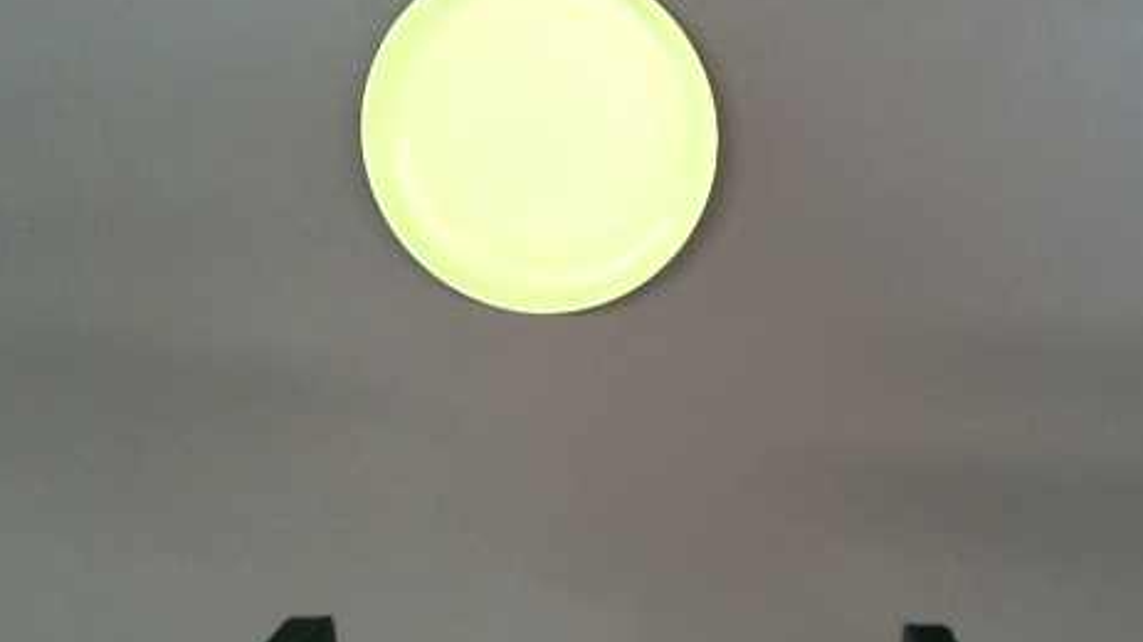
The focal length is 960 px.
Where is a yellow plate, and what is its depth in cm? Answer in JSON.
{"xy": [541, 164], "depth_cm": 51.4}
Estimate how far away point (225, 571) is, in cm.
57.6
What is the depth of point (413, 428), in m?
0.553
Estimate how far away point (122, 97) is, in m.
0.513
